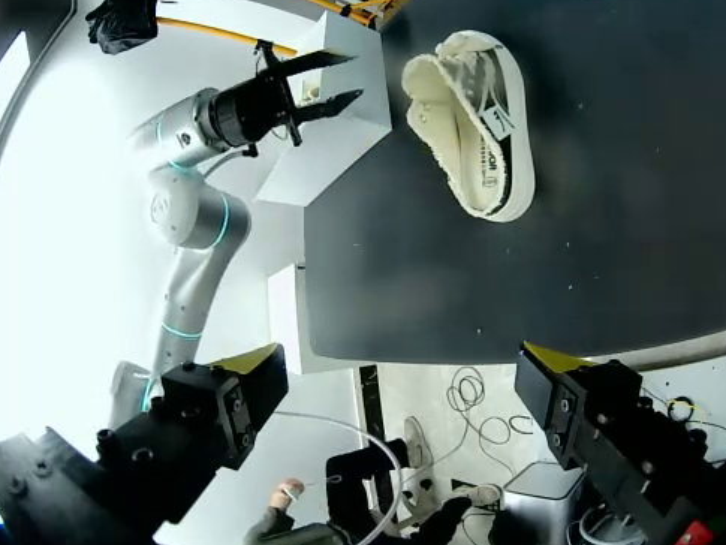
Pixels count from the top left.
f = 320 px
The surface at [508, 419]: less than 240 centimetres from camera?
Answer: Yep.
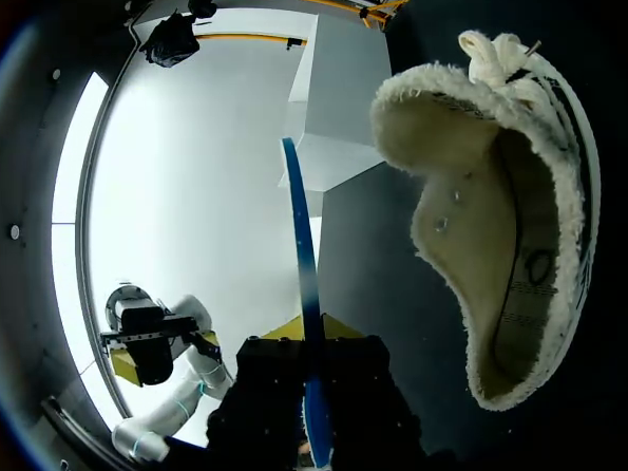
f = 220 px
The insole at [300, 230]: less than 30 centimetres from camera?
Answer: Yep.
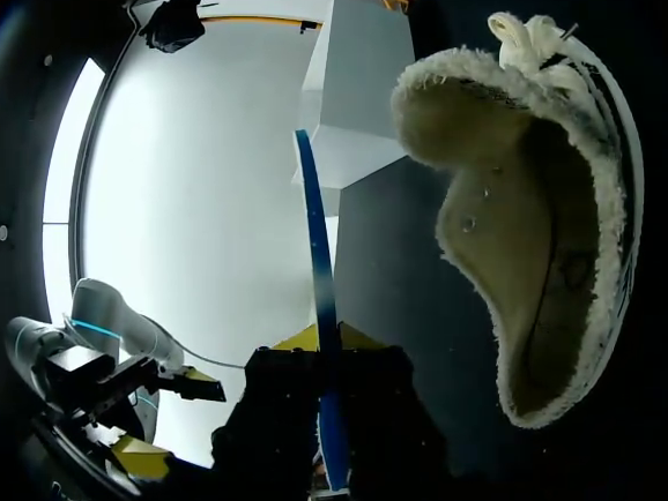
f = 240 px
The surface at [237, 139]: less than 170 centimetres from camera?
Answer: Yep.
